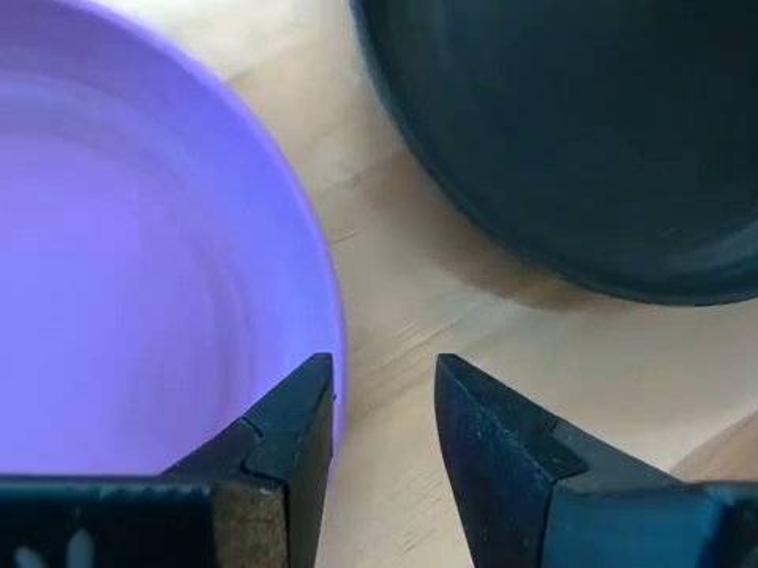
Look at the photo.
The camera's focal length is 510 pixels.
The gripper backs away from the black plate at pixel column 619, row 125 by moving to the left.
If the black plate at pixel column 619, row 125 were picked up and set down at the purple plate at pixel column 86, row 291, it would have traveled across the image to the left.
The vertical direction in the picture that takes the purple plate at pixel column 86, row 291 to the black plate at pixel column 619, row 125 is up.
